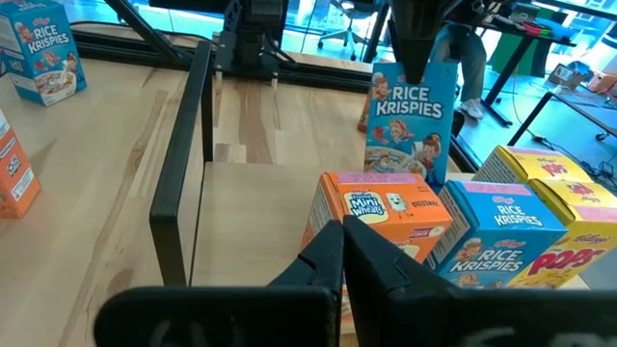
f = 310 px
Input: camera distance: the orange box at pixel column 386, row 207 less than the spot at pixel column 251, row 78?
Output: Yep
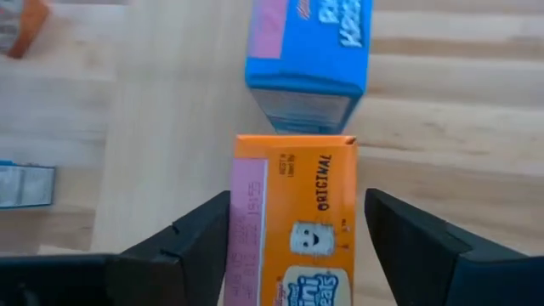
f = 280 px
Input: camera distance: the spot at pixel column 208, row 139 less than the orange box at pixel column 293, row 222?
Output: Nope
